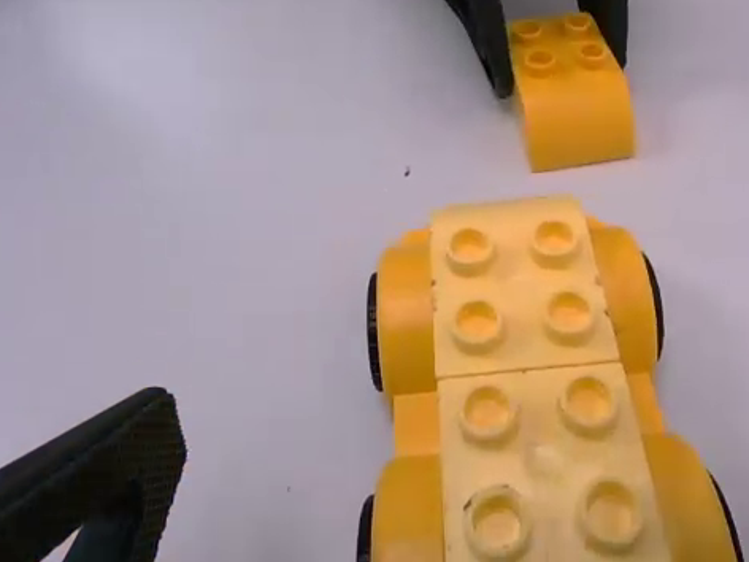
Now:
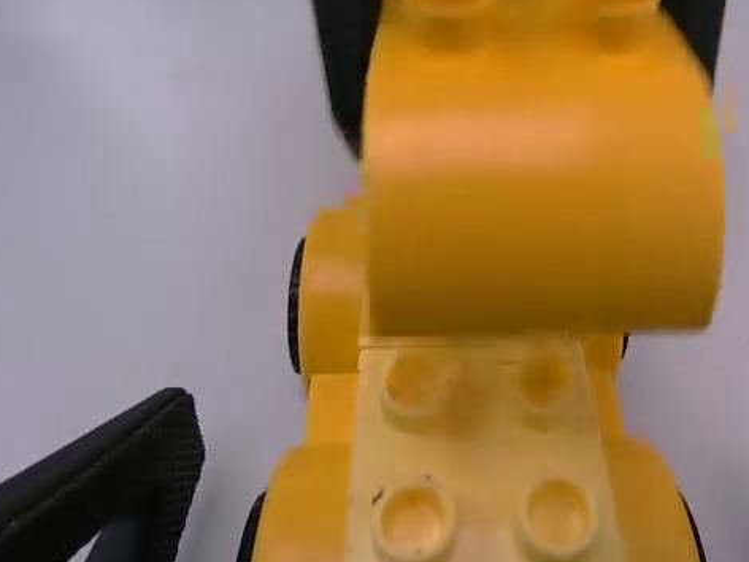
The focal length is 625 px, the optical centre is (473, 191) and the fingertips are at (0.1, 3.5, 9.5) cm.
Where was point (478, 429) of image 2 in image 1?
[541, 444]
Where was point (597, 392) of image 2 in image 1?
[637, 398]
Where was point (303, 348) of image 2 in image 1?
[385, 374]
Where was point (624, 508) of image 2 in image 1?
[665, 500]
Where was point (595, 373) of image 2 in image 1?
[634, 380]
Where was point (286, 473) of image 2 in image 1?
[386, 482]
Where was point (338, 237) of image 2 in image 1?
[405, 273]
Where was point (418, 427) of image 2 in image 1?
[493, 445]
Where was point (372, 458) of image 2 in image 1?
[458, 471]
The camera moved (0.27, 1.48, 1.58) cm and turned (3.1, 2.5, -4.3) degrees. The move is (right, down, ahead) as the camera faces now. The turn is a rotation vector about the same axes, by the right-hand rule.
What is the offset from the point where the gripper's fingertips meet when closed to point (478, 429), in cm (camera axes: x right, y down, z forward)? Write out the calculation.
Same point in image 1: (541, 444)
Lens distortion: small
Without the rotation = (541, 444) rotated by (-3.1, -2.5, 4.3) degrees = (494, 487)
Disparity in y = 487 - 429 = 58 px
Pixels from centre = 487 - 191 = 296 px
Depth = (focal length * move down - pixels from centre * move ahead) / disparity = (625 * 1.48 - 296 * 1.58) / 58 = (925 - 467.68) / 58 = 457.32 / 58 = 7.9 cm
Right of the camera = (x - centre x) * depth / focal length = (478 - 473) * 7.9 / 625 = 0.1 cm
Down from the camera = (y - centre y) * depth / focal length = (429 - 191) * 7.9 / 625 = 3.0 cm
Offset = (right, down, depth) - fingertips = (0.1, 3.0, 7.9) - (0.1, 3.5, 9.5) = (0.0, -0.5, -1.6) cm
Would closing now pinch that exact spot? maybe
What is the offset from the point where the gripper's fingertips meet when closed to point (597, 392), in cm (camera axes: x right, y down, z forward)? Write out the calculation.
Same point in image 1: (637, 398)
Lens distortion: small
Without the rotation = (637, 398) rotated by (-3.1, -2.5, 4.3) degrees = (594, 445)
Disparity in y = 445 - 392 = 53 px
Pixels from centre = 445 - 191 = 254 px
Depth = (focal length * move down - pixels from centre * move ahead) / disparity = (625 * 1.48 - 254 * 1.58) / 53 = (925 - 401.32) / 53 = 523.68 / 53 = 9.9 cm
Right of the camera = (x - centre x) * depth / focal length = (597 - 473) * 9.9 / 625 = 2.0 cm
Down from the camera = (y - centre y) * depth / focal length = (392 - 191) * 9.9 / 625 = 3.2 cm
Offset = (right, down, depth) - fingertips = (2.0, 3.2, 9.9) - (0.1, 3.5, 9.5) = (1.9, -0.3, 0.4) cm
Would closing now pinch that exact spot? yes
